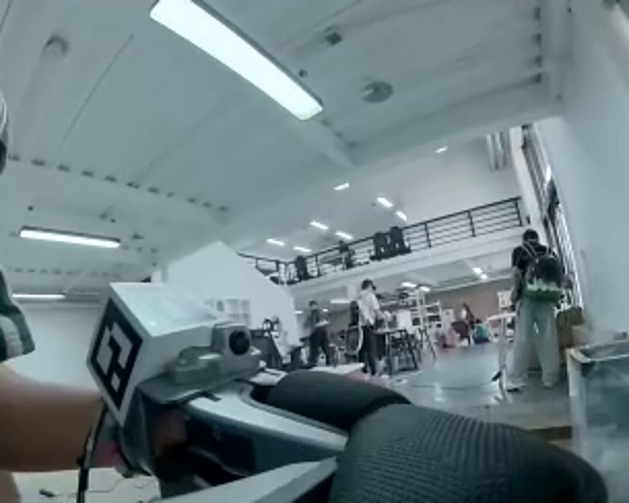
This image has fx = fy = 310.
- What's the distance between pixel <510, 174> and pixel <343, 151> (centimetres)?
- ~410.8 centimetres
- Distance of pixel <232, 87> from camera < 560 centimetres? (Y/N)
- Y
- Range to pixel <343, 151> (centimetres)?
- ~328.6 centimetres
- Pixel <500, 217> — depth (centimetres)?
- ~523.4 centimetres
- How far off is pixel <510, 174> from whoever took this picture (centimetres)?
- ~540.9 centimetres
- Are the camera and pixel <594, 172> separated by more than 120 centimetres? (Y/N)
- Y
